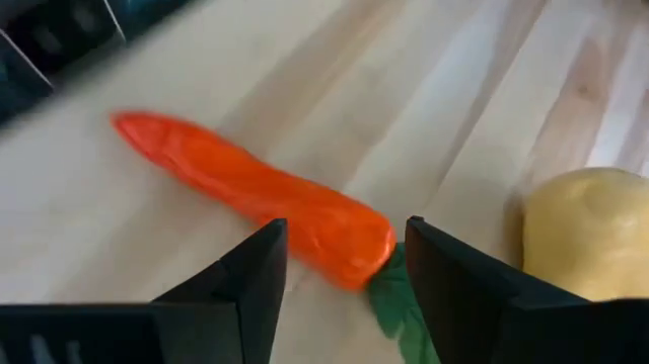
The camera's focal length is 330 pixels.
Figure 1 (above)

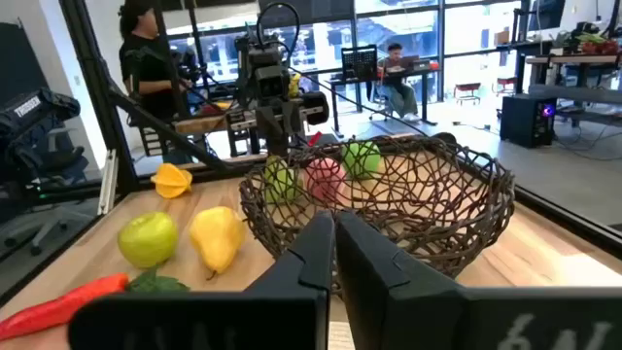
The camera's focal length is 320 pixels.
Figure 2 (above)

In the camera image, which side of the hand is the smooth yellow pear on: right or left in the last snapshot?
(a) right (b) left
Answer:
(b) left
